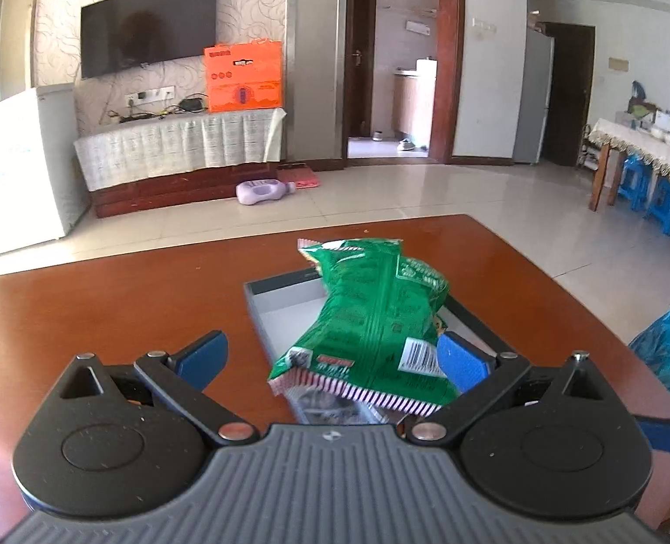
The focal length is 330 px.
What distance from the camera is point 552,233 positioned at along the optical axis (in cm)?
153.6

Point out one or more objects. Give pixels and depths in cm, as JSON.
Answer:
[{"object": "green snack bag", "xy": [374, 316], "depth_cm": 17.0}, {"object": "tray", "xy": [282, 286], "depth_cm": 31.4}]

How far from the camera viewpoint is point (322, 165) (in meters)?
2.205

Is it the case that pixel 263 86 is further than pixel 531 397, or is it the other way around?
pixel 263 86

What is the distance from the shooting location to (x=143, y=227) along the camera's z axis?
1469mm

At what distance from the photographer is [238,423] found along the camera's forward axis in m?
0.066

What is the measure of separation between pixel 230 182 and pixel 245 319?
62.86 inches

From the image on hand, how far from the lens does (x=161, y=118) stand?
150.8 cm

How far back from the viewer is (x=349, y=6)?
161.6cm

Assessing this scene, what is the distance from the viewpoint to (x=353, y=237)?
46.3 cm

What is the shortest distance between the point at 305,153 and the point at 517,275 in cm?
197.5

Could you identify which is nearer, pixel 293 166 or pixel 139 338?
pixel 139 338

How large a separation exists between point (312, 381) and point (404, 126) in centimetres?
351.6

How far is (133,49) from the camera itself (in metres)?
1.352

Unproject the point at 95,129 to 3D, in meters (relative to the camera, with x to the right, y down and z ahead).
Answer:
(-1.600, -0.921, 1.568)

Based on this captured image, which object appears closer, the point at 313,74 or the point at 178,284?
the point at 178,284

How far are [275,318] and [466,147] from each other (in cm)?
274.6

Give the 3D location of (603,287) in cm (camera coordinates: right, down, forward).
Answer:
(123.6, 9.2, 111.9)
